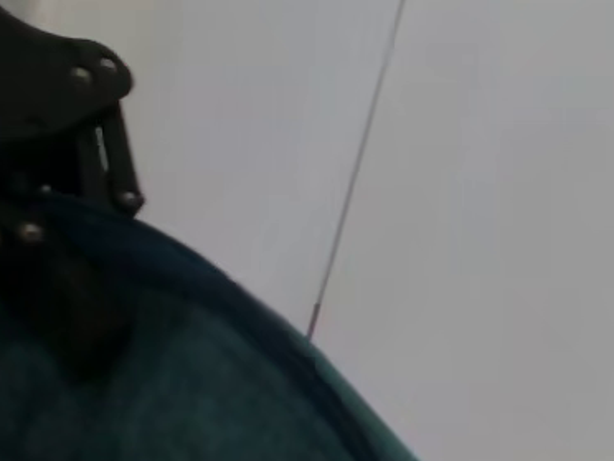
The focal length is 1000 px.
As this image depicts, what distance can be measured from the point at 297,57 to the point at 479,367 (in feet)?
0.837

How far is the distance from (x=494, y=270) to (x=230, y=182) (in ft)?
0.832

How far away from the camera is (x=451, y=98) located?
1.739 ft

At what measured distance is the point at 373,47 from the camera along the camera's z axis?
0.588 meters

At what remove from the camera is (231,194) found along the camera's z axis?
2.270ft

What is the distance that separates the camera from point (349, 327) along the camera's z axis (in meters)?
0.573

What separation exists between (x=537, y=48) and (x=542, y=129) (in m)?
0.040

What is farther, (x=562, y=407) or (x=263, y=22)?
(x=263, y=22)

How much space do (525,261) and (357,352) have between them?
0.415 feet

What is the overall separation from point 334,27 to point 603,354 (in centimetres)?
27.9

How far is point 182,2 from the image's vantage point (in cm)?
76.0

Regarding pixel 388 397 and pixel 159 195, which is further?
pixel 159 195

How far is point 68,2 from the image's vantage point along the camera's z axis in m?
0.907

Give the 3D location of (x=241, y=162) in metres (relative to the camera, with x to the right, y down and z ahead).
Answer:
(-0.045, -0.047, 0.687)

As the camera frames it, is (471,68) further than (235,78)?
No

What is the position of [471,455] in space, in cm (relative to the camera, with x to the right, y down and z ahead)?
(8.2, 11.2, 49.6)

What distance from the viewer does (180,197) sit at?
739 mm

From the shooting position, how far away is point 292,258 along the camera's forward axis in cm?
62.7

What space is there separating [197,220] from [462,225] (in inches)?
10.28

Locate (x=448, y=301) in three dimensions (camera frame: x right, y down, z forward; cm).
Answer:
(7.3, 3.7, 51.7)

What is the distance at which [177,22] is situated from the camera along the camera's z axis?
763mm
